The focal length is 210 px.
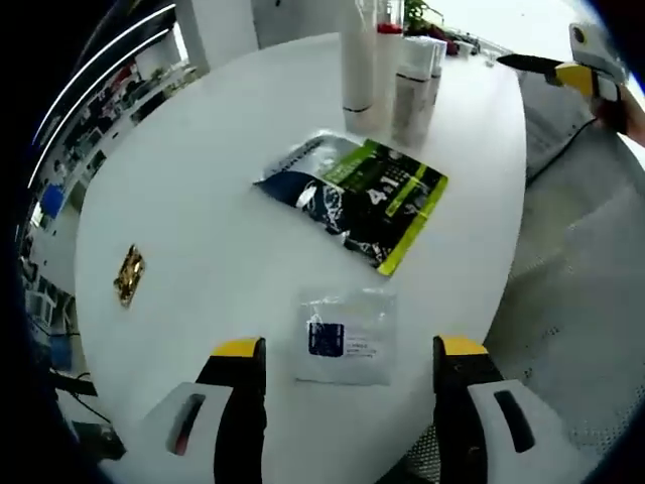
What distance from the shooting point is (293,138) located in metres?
0.22

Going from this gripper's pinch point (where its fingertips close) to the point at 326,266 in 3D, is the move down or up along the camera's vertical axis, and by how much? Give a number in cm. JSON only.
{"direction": "up", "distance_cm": 3.7}

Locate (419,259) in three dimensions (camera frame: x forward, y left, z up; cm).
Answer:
(15.1, -5.7, -0.8)

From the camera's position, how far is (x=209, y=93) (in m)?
0.38

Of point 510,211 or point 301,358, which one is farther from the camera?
point 510,211

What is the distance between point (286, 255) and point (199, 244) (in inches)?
3.62

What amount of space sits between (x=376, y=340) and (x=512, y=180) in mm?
240

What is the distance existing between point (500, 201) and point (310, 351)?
0.735ft

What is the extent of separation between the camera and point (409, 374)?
4.59 inches

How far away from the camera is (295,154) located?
20.2 centimetres

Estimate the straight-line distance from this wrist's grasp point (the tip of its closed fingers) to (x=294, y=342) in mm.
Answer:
32

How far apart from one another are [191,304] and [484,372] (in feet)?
0.66

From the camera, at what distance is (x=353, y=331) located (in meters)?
0.13

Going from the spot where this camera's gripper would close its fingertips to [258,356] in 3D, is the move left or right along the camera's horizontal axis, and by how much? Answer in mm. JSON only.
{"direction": "left", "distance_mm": 35}

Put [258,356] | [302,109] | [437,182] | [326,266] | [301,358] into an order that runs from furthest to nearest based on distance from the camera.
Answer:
[302,109]
[437,182]
[326,266]
[301,358]
[258,356]

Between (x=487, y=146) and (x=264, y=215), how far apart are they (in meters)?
0.29

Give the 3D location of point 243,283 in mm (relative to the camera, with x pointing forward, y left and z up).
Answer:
(148, 76, -27)

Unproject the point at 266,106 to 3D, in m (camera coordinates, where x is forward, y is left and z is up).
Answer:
(0.274, 0.125, 0.230)

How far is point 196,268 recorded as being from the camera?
0.506ft

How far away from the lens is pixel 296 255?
15.6 centimetres

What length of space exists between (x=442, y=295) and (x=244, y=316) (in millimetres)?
144

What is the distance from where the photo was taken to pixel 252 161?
208 millimetres

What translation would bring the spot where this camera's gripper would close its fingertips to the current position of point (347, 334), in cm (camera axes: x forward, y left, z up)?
(0.6, -0.5, -0.5)

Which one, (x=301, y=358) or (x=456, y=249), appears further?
(x=456, y=249)

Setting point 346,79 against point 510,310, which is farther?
point 346,79

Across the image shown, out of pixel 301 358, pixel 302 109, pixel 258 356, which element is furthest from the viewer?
pixel 302 109

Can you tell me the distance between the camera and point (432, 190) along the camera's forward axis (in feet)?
0.58
